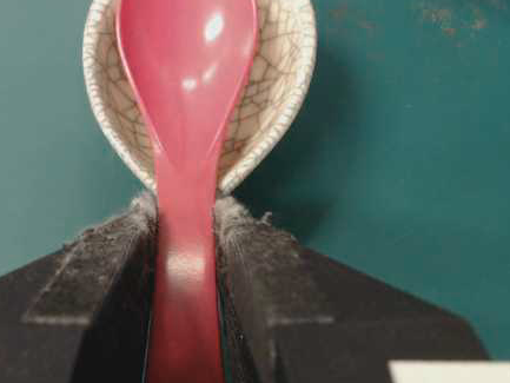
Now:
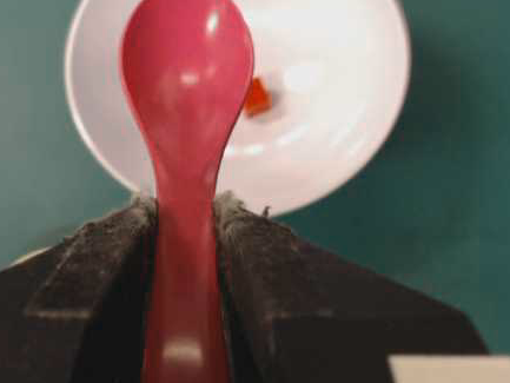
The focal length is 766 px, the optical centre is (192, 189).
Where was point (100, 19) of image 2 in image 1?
out of view
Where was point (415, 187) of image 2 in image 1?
out of view
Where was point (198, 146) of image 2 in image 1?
moved
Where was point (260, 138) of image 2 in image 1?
out of view
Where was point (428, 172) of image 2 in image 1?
out of view
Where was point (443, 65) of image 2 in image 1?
out of view
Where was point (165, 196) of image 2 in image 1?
moved
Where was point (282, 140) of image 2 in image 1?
out of view
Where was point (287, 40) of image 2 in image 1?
out of view
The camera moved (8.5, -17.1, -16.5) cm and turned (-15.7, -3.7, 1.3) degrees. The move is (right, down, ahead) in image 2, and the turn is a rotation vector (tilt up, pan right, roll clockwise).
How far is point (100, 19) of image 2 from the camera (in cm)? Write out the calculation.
Same point in image 1: out of view, so can't triangulate
Depth by eye: about 36.8 cm
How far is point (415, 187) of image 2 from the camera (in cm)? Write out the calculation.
Same point in image 1: out of view, so can't triangulate
Depth by eye: about 38.9 cm
